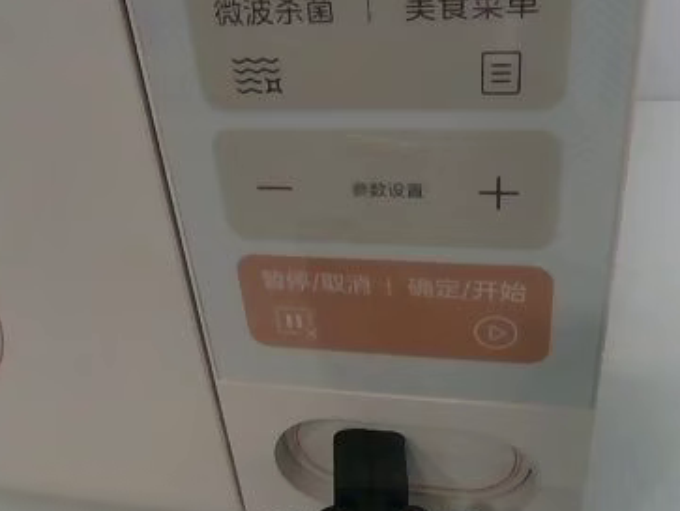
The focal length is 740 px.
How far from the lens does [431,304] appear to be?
0.139 metres

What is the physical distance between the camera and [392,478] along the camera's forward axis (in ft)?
0.525

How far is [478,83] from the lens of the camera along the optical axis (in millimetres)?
112

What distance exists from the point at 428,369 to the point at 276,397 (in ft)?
0.115

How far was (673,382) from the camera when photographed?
24.2cm

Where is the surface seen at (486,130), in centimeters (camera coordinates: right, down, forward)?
(2.3, -2.0, 11.6)

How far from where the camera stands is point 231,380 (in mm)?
162

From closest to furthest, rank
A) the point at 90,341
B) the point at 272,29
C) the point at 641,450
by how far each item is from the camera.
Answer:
the point at 272,29 → the point at 90,341 → the point at 641,450

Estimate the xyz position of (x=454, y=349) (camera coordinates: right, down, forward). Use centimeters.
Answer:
(2.2, 1.8, 14.4)

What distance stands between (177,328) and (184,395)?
0.067 feet

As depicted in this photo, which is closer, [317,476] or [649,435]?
[317,476]

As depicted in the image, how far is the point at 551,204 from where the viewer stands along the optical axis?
122 mm

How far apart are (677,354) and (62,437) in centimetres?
19.4

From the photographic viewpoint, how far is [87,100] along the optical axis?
0.419ft

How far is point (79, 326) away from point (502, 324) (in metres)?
0.090

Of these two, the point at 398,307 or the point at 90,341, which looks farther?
the point at 90,341

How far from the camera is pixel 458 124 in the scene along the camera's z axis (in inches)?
4.58

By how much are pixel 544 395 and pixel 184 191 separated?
80mm

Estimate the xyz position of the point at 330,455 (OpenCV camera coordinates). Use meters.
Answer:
(-0.002, 0.047, 0.180)

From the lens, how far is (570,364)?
0.141 m

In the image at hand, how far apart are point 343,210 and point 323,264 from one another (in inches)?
0.52

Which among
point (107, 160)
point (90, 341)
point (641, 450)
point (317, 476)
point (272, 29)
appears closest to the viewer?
point (272, 29)

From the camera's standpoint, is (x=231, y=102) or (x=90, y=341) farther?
(x=90, y=341)
